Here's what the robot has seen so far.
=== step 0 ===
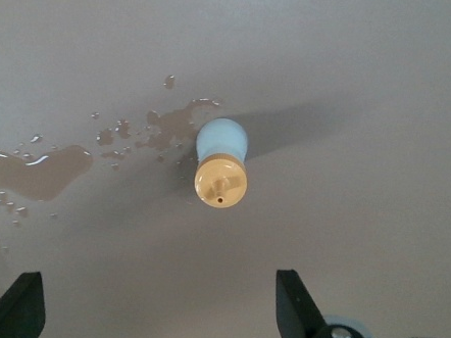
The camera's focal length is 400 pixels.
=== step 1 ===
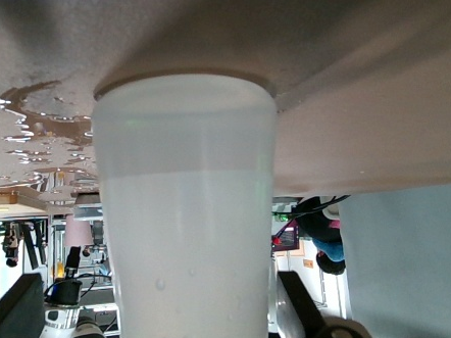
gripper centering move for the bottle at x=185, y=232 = 1.0 cm right, then 3.4 cm up
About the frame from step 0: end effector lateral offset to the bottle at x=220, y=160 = 4.7 cm right
